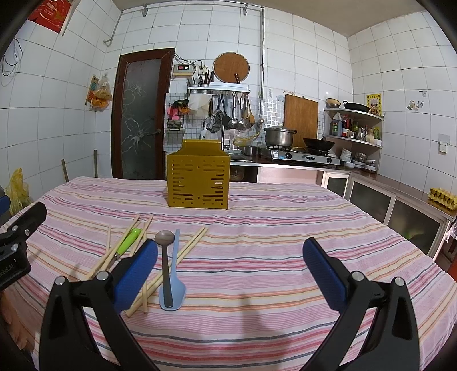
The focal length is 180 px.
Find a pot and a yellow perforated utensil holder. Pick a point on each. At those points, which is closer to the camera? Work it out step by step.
Pot: pixel (279, 136), depth ~ 134.5 cm
Yellow perforated utensil holder: pixel (198, 177), depth ~ 41.3 cm
Depths: 41.3 < 134.5
Closer: yellow perforated utensil holder
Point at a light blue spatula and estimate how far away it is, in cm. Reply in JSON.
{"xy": [173, 282], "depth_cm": 19.1}
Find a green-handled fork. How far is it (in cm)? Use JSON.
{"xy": [128, 241], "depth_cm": 25.3}
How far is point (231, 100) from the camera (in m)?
1.53
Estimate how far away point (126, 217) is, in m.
0.34
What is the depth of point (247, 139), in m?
1.67
